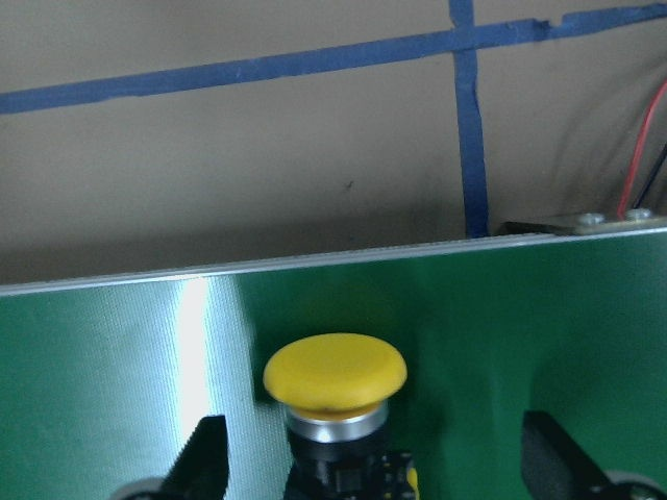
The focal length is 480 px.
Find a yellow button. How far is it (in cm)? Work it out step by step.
Pixel: (325, 375)
Edges: (264, 376), (405, 376)
Apparent span = 405 − 264 = 141 px
True span ≈ 4.2 cm
Depth = focal length × true span / apparent span = 480 × 4.2 / 141 = 14.3 cm
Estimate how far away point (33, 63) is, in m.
0.23
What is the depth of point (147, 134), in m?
0.23
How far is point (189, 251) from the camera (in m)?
0.23
